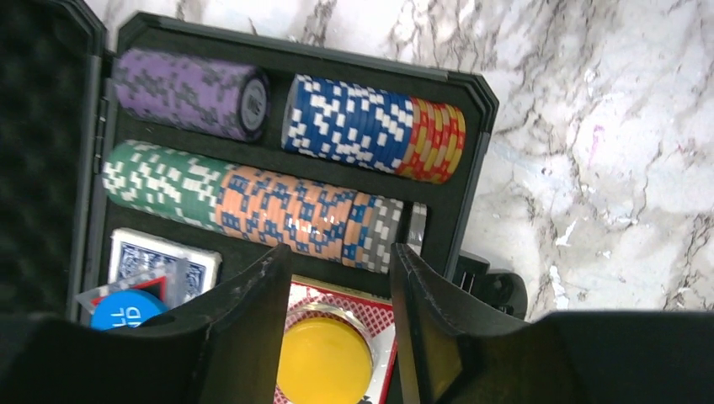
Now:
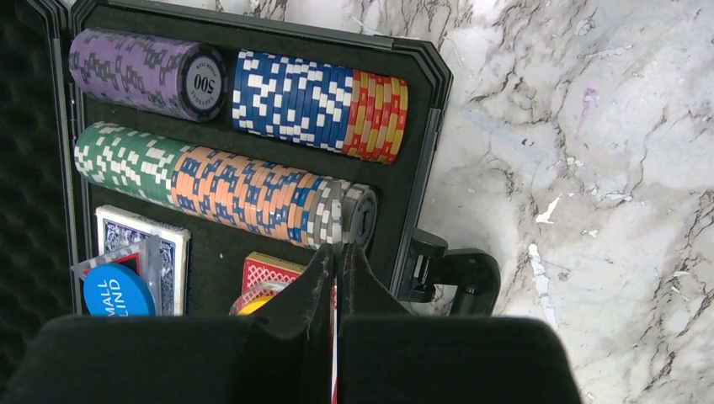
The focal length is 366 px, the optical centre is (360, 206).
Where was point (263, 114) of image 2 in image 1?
[323, 132]
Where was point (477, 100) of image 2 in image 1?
[501, 133]
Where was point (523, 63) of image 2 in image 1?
[541, 102]
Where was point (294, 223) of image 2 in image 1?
[351, 239]
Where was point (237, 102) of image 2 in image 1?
[296, 120]
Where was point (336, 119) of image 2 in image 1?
[398, 139]
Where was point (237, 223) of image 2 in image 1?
[286, 241]
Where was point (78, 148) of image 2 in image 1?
[110, 164]
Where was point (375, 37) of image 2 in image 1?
[430, 69]
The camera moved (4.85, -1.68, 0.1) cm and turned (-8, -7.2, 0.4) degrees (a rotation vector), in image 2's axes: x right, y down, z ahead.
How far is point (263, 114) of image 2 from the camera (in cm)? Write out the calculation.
Match in image 1: (323, 132)
Lens distortion: small
Corrected for the turn = (323, 132) rotated by (8, 7.2, -0.4) degrees = (368, 77)
Parallax in x = 368 - 263 = 105 px
Pixels from centre = 368 - 360 = 8 px
Depth = (focal length * move right - pixels from centre * move ahead) / parallax = (366 * 4.85 - 8 * 0.1) / 105 = (1775.1 - 0.8) / 105 = 1774.3 / 105 = 16.9 cm
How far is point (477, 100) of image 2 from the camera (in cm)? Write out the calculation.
Match in image 1: (501, 133)
Lens distortion: small
Corrected for the turn = (501, 133) rotated by (8, 7.2, -0.4) degrees = (563, 70)
Parallax in x = 563 - 477 = 86 px
Pixels from centre = 563 - 360 = 203 px
Depth = (focal length * move right - pixels from centre * move ahead) / parallax = (366 * 4.85 - 203 * 0.1) / 86 = (1775.1 - 20.3) / 86 = 1754.8 / 86 = 20.4 cm
